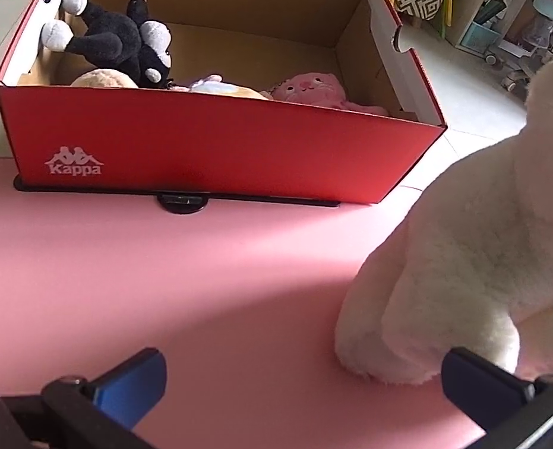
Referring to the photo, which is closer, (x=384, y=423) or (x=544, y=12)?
(x=384, y=423)

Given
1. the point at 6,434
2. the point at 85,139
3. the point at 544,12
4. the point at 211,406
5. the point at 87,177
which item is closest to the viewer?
the point at 6,434

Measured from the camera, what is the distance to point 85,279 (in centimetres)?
28.2

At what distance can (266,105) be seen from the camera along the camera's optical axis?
0.28 metres

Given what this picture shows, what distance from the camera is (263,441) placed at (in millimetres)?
240

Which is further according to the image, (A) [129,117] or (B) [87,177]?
(B) [87,177]

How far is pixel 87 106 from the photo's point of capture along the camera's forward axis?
25.5cm

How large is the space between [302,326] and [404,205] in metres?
0.19

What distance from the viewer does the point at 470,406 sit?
0.364ft

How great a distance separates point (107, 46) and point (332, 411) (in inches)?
12.58

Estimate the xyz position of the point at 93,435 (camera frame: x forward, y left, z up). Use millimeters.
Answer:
(71, 35, -39)

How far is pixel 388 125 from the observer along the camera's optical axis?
30.8 cm

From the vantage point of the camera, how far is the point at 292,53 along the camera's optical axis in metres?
0.49

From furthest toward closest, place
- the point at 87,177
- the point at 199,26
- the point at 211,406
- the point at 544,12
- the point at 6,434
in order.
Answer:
the point at 544,12, the point at 199,26, the point at 87,177, the point at 211,406, the point at 6,434

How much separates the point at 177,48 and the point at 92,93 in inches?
8.79

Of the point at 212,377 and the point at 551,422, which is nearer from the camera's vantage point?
the point at 551,422

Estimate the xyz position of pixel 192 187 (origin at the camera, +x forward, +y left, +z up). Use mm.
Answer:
(353, 68, 30)

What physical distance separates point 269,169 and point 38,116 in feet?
0.58

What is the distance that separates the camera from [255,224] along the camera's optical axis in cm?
35.7

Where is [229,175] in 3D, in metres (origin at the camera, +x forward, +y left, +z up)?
(0.346, 0.037, 0.038)

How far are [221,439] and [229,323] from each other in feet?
0.26

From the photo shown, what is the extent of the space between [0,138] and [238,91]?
0.59 metres

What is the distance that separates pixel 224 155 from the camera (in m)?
0.32
